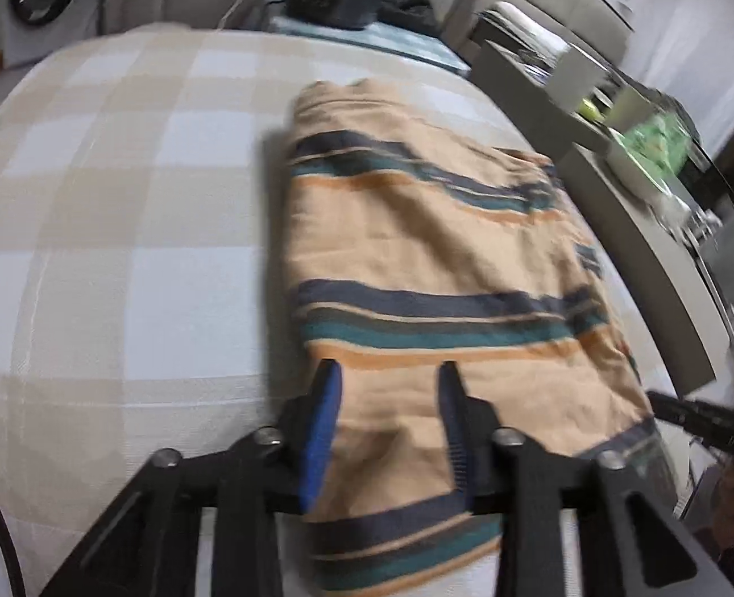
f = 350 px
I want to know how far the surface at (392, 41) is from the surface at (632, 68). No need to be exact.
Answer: Approx. 3.68 m.
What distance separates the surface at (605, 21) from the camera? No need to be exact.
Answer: Approx. 2.09 m.
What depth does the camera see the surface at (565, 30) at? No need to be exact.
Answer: Approx. 2.13 m.
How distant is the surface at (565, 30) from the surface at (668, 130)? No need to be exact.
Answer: Approx. 3.13 m.
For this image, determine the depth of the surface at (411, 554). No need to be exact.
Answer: Approx. 0.12 m.
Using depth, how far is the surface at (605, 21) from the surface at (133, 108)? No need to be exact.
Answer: Approx. 4.16 m.
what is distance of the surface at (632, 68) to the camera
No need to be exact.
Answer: Approx. 2.43 m.
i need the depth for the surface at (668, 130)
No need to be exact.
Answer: Approx. 0.35 m.
